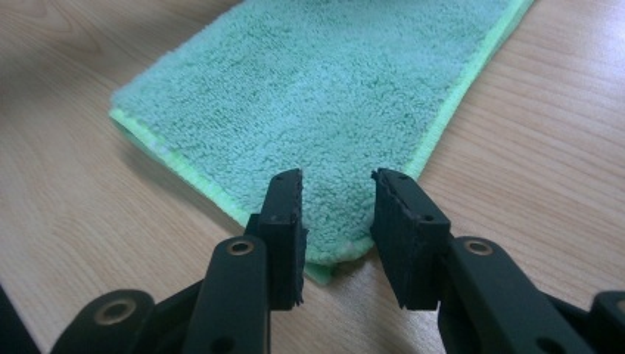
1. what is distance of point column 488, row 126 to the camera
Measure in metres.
approximately 0.137 m
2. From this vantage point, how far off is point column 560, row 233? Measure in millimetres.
approximately 108 mm
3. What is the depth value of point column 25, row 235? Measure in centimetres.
approximately 13.0 cm
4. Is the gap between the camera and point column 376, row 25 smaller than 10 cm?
nope
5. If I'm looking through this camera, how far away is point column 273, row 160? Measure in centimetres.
approximately 11.9 cm
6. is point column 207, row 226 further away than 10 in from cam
nope
